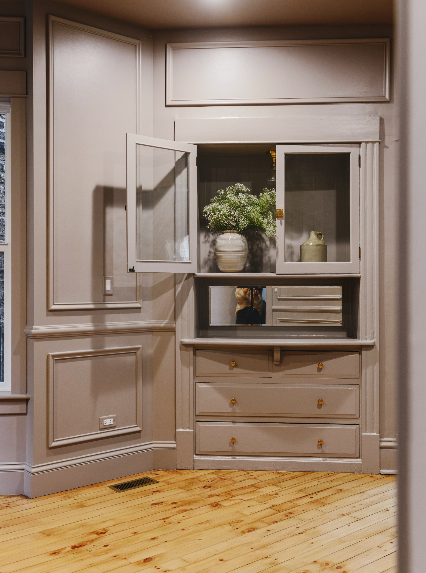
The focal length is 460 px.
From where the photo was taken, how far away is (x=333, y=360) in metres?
3.05

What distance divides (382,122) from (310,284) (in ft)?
3.90

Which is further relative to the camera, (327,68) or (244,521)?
(327,68)

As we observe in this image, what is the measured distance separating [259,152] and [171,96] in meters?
0.72

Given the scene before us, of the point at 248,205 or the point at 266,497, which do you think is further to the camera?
the point at 248,205

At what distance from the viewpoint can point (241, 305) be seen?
3.33 m

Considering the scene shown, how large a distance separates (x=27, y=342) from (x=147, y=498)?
1155 millimetres

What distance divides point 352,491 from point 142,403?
4.63 ft

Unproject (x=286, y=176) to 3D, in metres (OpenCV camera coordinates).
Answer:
(0.49, -0.73, 3.06)

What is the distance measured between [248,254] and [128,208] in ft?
3.35

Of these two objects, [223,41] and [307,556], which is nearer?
[307,556]

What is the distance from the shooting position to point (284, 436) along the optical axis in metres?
3.04

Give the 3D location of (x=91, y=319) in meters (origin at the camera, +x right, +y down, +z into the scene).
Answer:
(-0.76, 0.21, 2.88)

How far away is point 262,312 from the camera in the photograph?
10.9 ft

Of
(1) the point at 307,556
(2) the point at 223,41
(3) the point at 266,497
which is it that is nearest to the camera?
(1) the point at 307,556

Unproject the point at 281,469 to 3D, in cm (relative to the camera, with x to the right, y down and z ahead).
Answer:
(45, 121, 304)

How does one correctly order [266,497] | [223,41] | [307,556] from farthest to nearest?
[223,41] > [266,497] > [307,556]

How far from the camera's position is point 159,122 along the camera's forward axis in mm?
3135

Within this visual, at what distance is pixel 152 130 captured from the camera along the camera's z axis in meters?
3.14

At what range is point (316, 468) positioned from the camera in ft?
9.93

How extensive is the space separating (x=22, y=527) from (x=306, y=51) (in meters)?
3.29

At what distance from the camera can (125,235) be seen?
301 centimetres

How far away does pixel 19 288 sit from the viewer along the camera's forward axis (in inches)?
109
